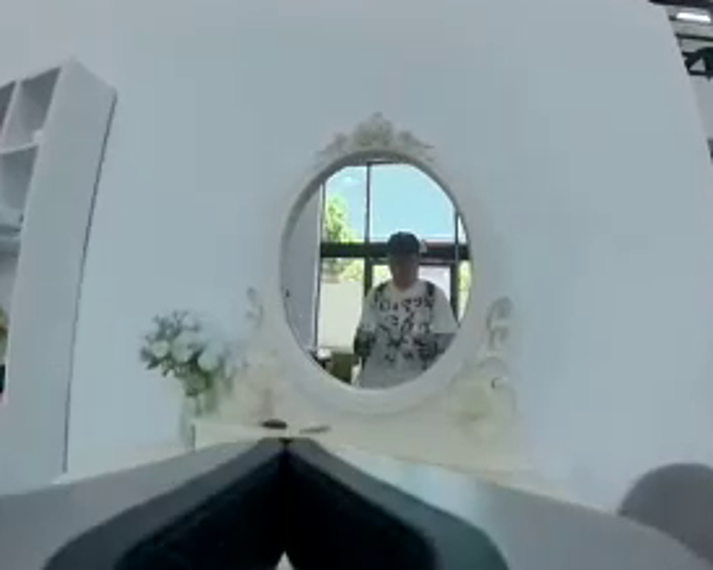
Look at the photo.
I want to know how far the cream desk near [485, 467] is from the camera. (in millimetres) 765 mm from the camera.
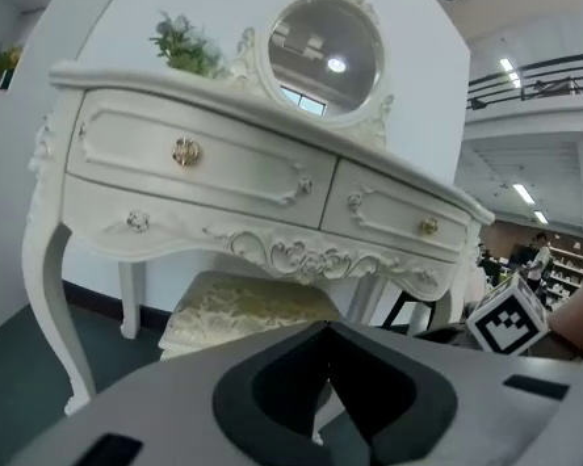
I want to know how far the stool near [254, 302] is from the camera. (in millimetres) 383 mm from the camera.
